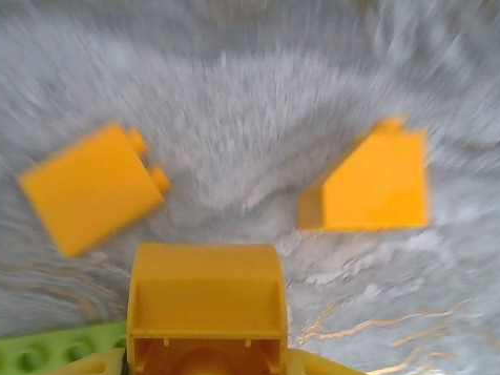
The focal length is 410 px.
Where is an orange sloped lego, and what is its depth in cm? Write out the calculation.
Location: (373, 189)
Edges: (361, 137), (363, 230)
Apparent size = sqrt((363 - 361)**2 + (230 - 137)**2) = 93 px
Real size ~ 2.8 cm
Distance = focal length * real size / apparent size = 410 * 2.8 / 93 = 12.3 cm
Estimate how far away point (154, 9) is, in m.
0.158
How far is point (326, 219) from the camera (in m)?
0.122
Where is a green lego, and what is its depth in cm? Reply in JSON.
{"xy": [1, 362], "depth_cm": 13.7}
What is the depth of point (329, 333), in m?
0.149
